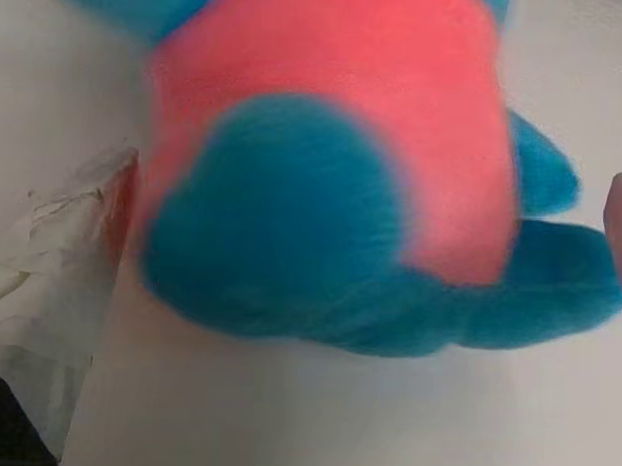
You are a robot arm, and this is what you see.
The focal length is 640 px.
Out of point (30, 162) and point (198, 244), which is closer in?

point (198, 244)

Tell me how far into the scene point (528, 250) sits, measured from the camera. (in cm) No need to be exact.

15

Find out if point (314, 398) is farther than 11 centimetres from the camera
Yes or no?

yes

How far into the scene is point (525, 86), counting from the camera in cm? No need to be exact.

28

